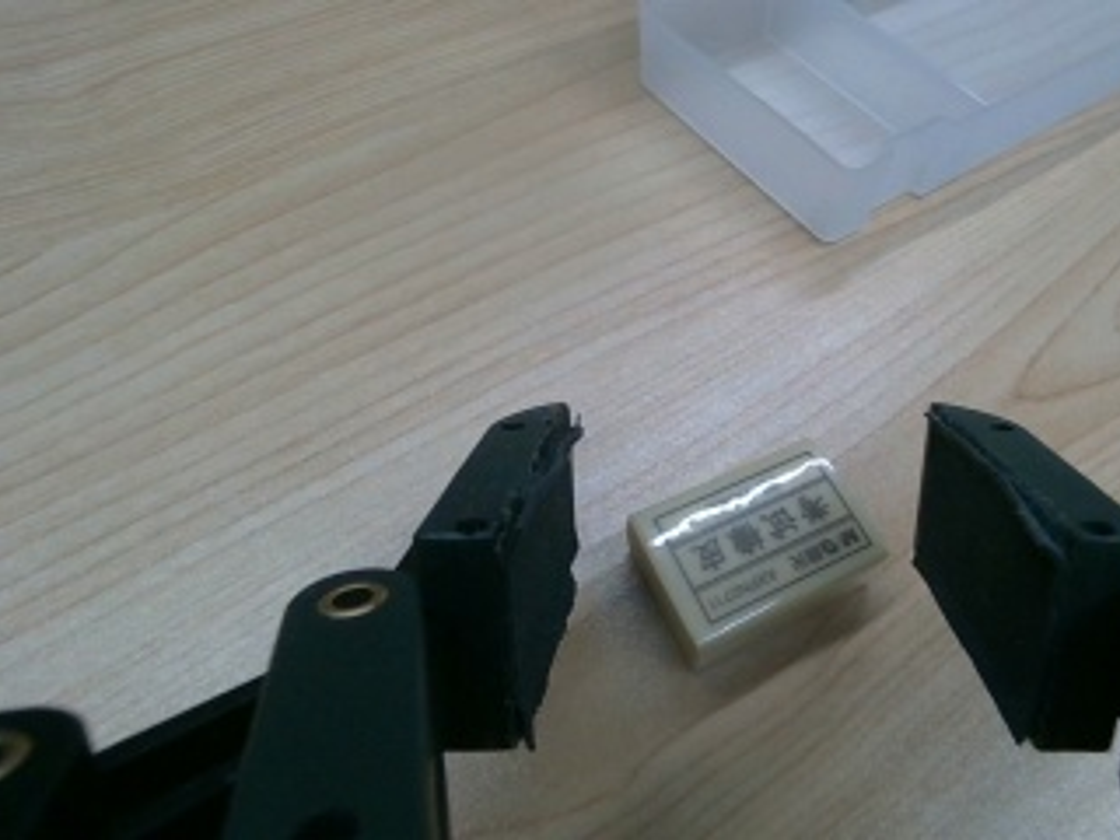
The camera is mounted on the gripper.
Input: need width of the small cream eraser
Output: 2.2 cm.
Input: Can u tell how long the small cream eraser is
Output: 3.2 cm.
